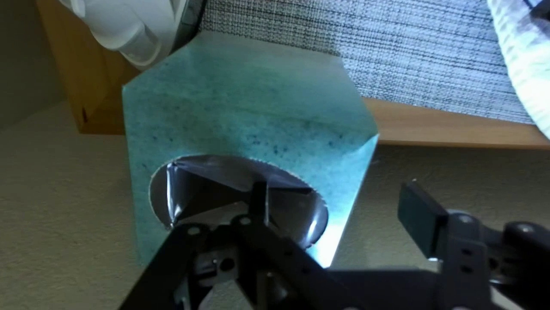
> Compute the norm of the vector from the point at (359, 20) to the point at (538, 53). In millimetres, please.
About 123 mm, straight-line.
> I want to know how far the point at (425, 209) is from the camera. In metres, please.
0.136 m from the camera.
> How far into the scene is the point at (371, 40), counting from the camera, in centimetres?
The point at (371, 40) sits about 23.7 cm away.
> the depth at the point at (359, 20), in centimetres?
About 23.2 cm from the camera.
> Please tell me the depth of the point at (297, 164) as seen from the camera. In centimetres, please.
Close to 14.1 cm.
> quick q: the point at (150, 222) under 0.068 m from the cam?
No
